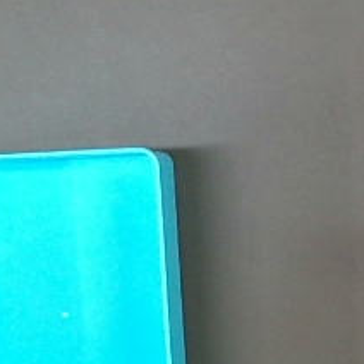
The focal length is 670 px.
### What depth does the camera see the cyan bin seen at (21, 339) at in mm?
657mm

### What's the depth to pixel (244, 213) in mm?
608mm

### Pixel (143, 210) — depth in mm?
624mm

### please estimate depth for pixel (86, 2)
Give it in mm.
613mm

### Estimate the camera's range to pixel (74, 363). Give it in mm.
651mm

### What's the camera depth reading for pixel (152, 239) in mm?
625mm

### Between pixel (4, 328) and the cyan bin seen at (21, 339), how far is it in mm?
19mm

